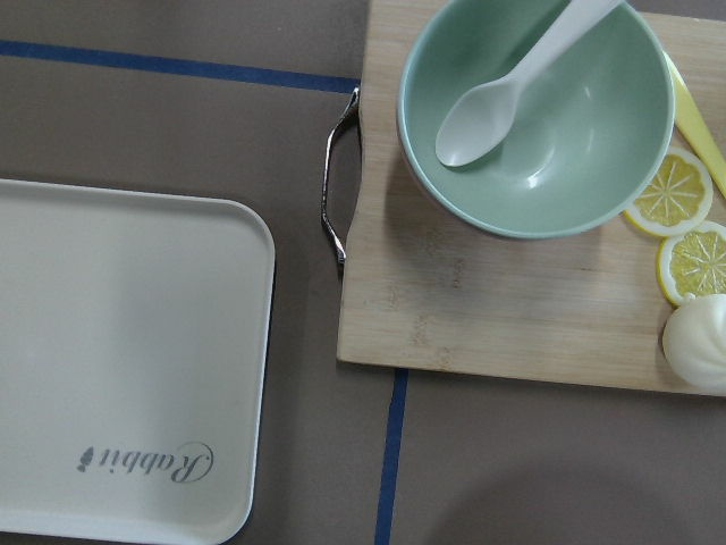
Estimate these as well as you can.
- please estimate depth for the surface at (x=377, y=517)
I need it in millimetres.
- about 340 mm
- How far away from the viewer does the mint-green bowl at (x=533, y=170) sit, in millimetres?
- about 316 mm
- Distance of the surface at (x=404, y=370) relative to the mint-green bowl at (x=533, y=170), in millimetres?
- about 148 mm
